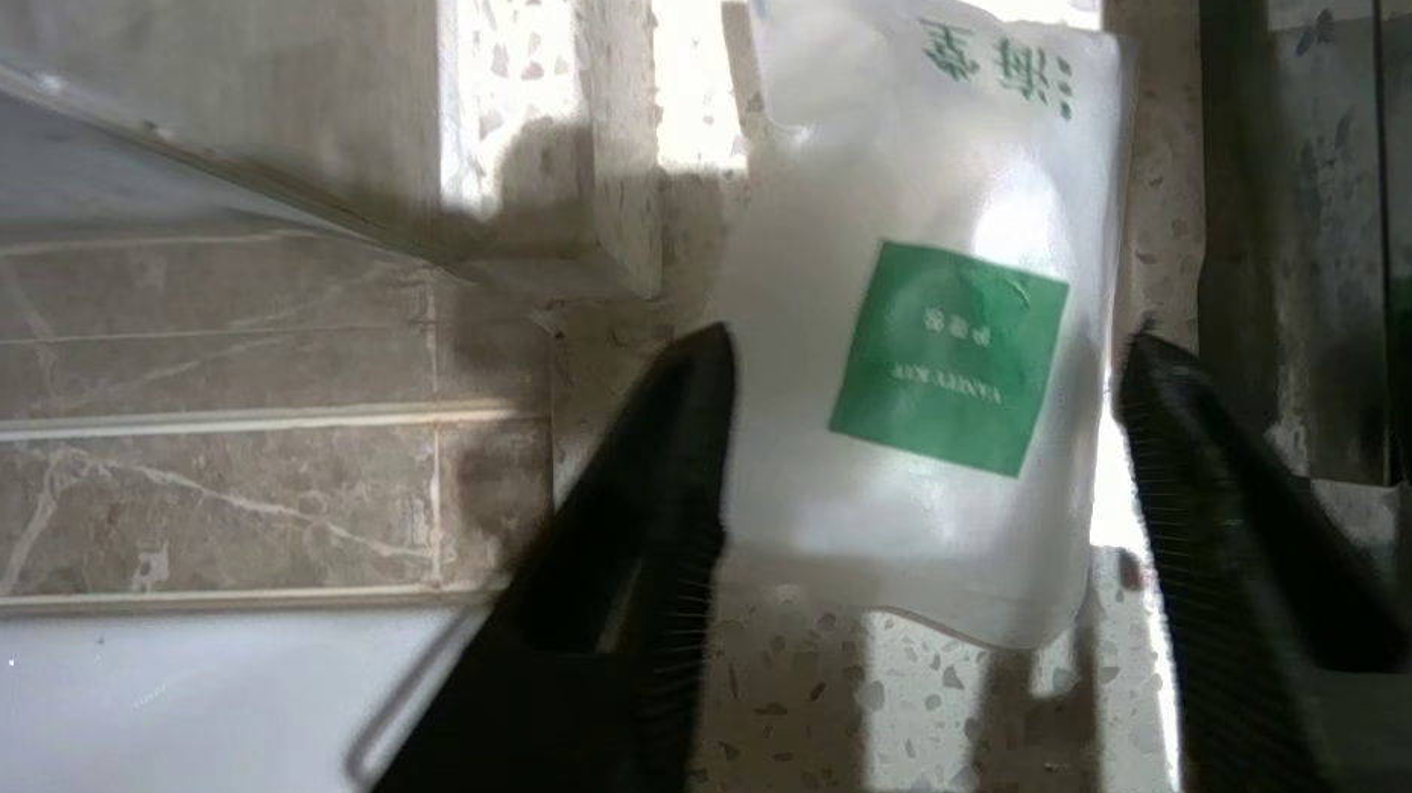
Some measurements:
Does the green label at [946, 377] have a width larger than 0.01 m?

Yes

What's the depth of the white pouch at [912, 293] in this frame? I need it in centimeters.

Roughly 14.3 cm

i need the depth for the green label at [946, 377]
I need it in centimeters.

Roughly 14.4 cm

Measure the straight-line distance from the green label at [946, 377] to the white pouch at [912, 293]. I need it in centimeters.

Roughly 1.3 cm

